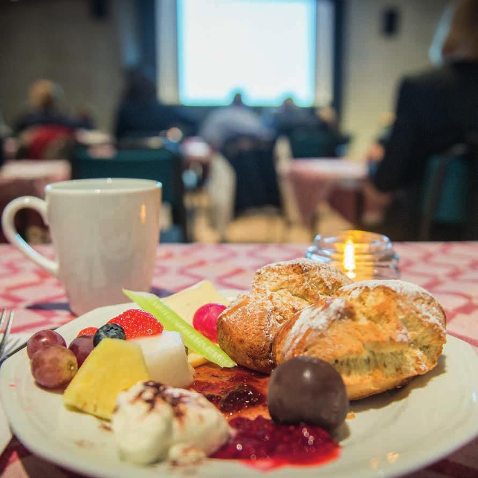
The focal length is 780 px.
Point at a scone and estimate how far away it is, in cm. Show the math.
Location: (369, 335)
Endpoints: (274, 341), (445, 328)
Apparent size = √((445 - 274)² + (341 - 328)²) = 171 px
Actual size ≈ 7.9 cm
Depth = focal length · actual size / apparent size = 780 · 7.9 / 171 = 36.0 cm
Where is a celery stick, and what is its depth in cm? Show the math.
Location: (181, 327)
Endpoints: (124, 288), (233, 366)
Apparent size = √((233 - 124)² + (366 - 288)²) = 134 px
Actual size ≈ 7.0 cm
Depth = focal length · actual size / apparent size = 780 · 7.0 / 134 = 40.7 cm
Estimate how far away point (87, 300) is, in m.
0.49
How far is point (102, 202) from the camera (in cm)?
46.5
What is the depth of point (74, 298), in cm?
49.1
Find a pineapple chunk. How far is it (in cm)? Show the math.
Location: (105, 377)
Endpoints: (75, 407), (137, 345)
Apparent size = √((137 - 75)² + (407 - 345)²) = 88 px
Actual size ≈ 3.9 cm
Depth = focal length · actual size / apparent size = 780 · 3.9 / 88 = 34.6 cm
